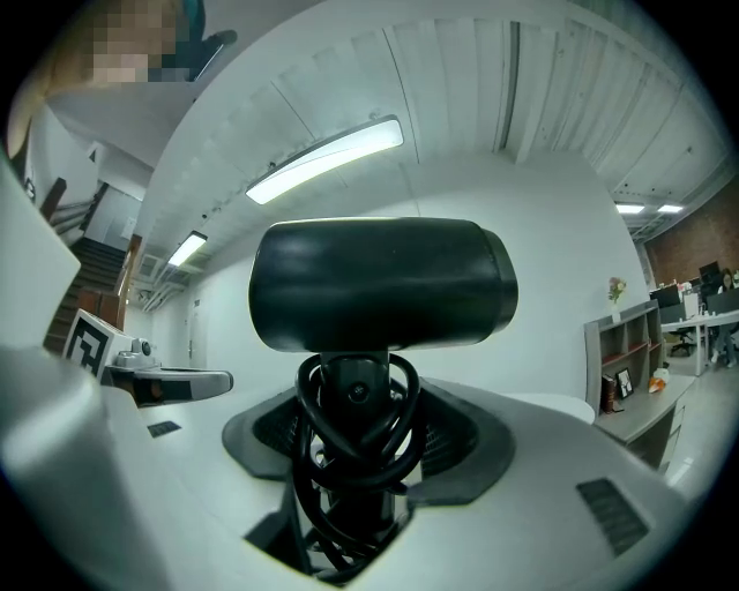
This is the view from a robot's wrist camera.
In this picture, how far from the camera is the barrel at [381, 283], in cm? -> About 7.2 cm
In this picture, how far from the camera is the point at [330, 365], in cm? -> About 8.8 cm
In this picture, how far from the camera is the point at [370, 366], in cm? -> About 8.9 cm
